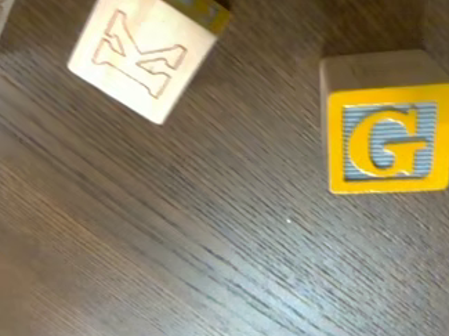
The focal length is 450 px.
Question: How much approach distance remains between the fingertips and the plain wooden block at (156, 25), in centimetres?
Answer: 4.2 centimetres.

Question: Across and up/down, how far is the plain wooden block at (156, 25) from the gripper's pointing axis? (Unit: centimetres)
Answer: You'd move 1.2 centimetres left and 4.8 centimetres up.

